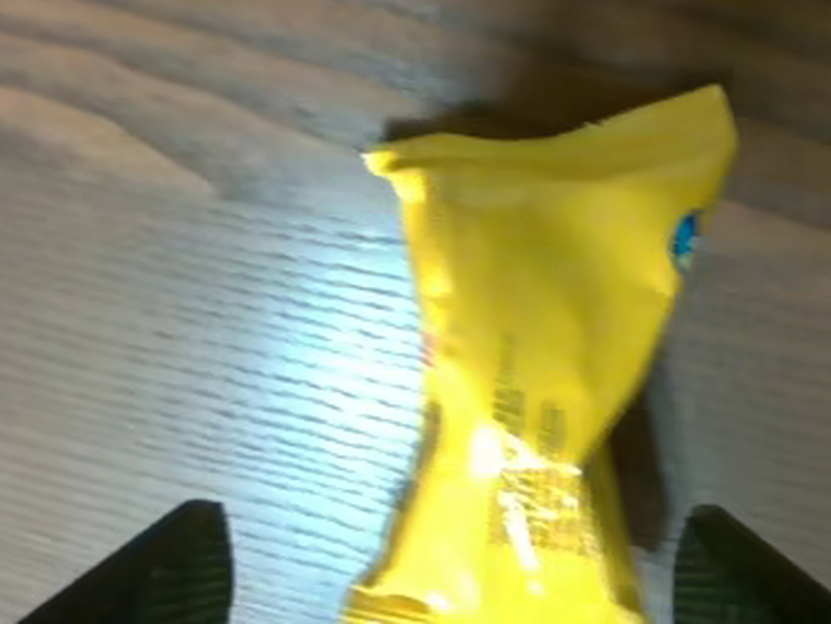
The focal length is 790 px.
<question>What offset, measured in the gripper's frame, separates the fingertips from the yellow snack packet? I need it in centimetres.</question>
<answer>In gripper coordinates, the offset from the fingertips to the yellow snack packet is 1.7 cm right, 2.4 cm up and 4.3 cm forward.</answer>
